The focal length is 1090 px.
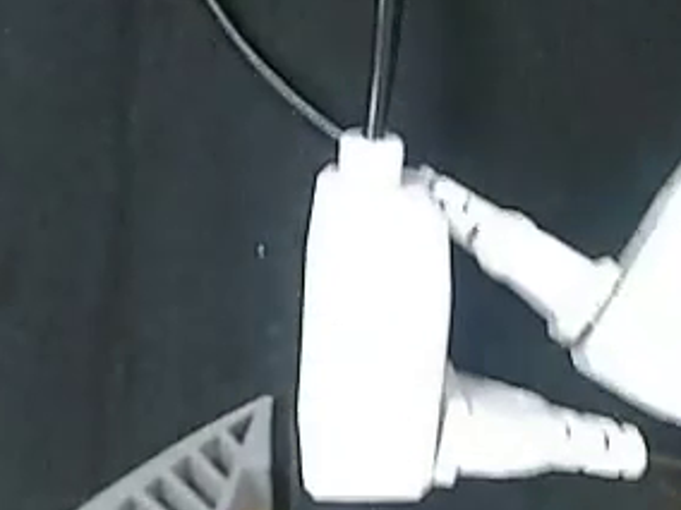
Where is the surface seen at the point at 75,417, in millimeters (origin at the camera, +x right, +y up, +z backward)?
(-47, -29, -192)

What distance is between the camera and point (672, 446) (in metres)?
0.190

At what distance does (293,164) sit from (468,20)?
3.9cm

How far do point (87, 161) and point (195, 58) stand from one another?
0.085 ft

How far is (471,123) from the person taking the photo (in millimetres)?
188

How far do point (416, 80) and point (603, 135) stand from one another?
33 millimetres

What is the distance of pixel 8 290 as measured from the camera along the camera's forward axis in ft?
0.629

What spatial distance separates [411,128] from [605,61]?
0.115ft

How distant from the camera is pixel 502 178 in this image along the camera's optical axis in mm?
188

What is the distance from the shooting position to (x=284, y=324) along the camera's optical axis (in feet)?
0.627

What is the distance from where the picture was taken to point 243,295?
19.1 cm

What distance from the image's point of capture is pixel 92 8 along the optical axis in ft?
0.620

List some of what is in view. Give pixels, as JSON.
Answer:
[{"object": "white block", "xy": [375, 326]}]

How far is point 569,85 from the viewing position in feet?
0.614

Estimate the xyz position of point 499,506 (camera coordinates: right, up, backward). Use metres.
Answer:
(0.028, -0.044, -0.191)
